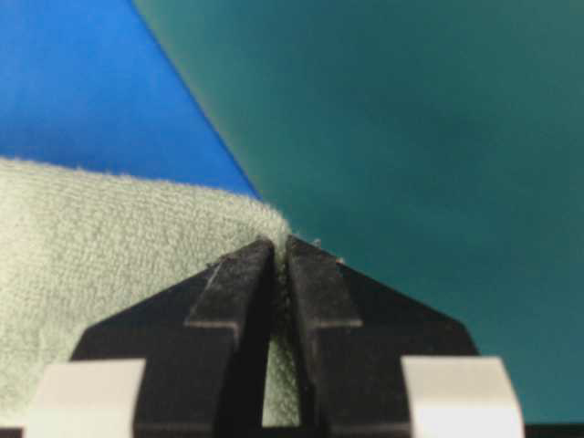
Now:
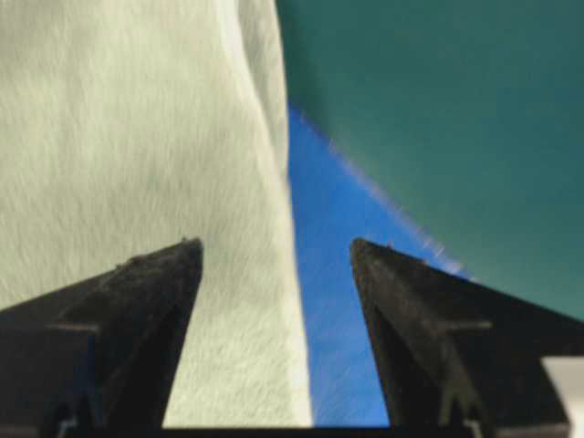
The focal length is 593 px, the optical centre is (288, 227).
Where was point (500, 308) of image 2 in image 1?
on the gripper
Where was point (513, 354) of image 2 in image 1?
on the gripper
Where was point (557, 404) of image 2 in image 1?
on the gripper
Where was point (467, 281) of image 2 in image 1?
on the gripper
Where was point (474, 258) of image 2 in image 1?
out of view
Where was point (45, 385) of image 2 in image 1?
on the gripper
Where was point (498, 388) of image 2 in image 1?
on the gripper
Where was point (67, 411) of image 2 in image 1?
on the gripper
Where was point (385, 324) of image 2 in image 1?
on the gripper
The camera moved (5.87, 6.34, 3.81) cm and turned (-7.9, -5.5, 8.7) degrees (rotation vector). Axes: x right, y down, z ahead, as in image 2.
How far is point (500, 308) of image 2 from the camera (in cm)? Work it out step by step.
Match in image 1: it moves with the camera, so can't triangulate
Depth ~ 9.5 cm
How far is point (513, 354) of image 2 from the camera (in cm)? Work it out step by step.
Match in image 1: it moves with the camera, so can't triangulate
Depth ~ 8.0 cm
